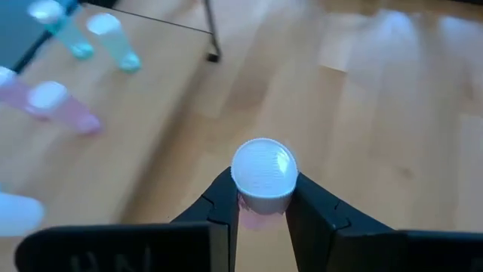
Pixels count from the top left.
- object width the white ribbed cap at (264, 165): 2.5 cm
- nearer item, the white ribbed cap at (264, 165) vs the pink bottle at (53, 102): the white ribbed cap
